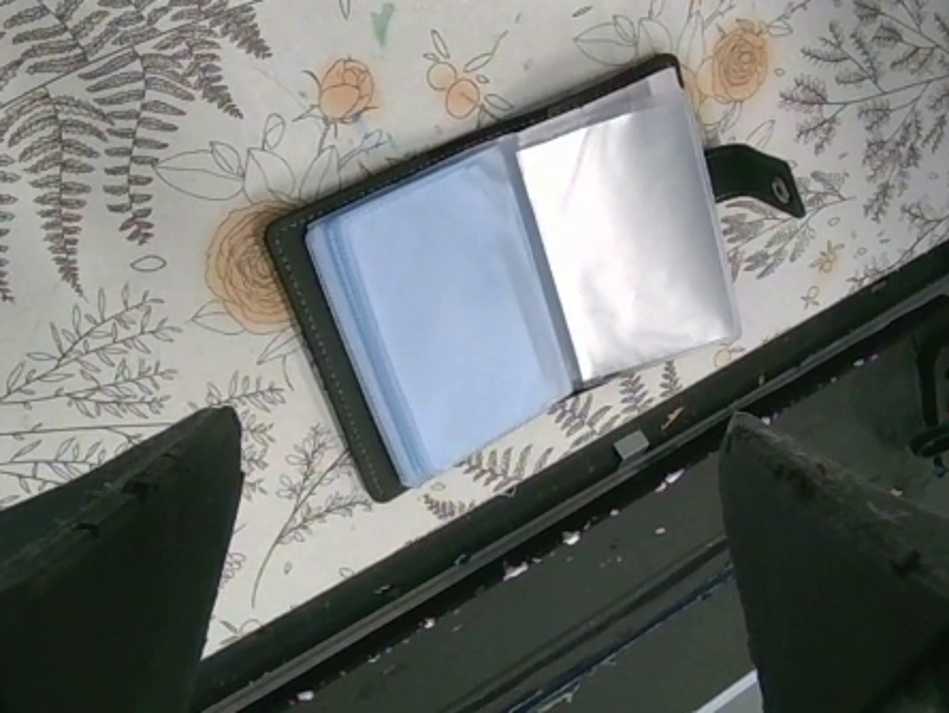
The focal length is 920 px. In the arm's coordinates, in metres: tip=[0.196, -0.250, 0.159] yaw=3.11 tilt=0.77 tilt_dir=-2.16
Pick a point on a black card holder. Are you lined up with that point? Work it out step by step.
Black card holder: at (749, 173)
Spot straight below the gripper: (251, 270)
Error right in the image ≈ 0.176 m
Error up in the image ≈ 0.025 m
Image right, in the arm's axes = (cos(yaw), sin(yaw)) = (cos(3.11), sin(3.11)) = (-1.000, 0.032)
Image up, in the arm's axes = (-sin(yaw), cos(yaw)) = (-0.032, -1.000)
Move = error right * image right + error up * image up = 0.176 * (-1.000, 0.032) + 0.025 * (-0.032, -1.000) = (-0.177, -0.019) m
New position = tip + move = (0.196, -0.250) + (-0.177, -0.019) = (0.019, -0.269) m
Length of the move = sqrt((-0.177)^2 + (-0.019)^2) = 0.178 m
Lined up (within 0.02 m)? 0.178 >= 0.02, so no
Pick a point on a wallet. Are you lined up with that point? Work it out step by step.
Wallet: at (504, 272)
Spot straight below the gripper: (251, 270)
Error right in the image ≈ 0.081 m
Error up in the image ≈ -0.005 m
Image right, in the arm's axes = (cos(yaw), sin(yaw)) = (cos(3.11), sin(3.11)) = (-1.000, 0.032)
Image up, in the arm's axes = (-sin(yaw), cos(yaw)) = (-0.032, -1.000)
Move = error right * image right + error up * image up = 0.081 * (-1.000, 0.032) + (-0.005) * (-0.032, -1.000) = (-0.081, 0.008) m
New position = tip + move = (0.196, -0.250) + (-0.081, 0.008) = (0.115, -0.242) m
Length of the move = sqrt((-0.081)^2 + 0.008^2) = 0.081 m
Lined up (within 0.02 m)? 0.081 >= 0.02, so no
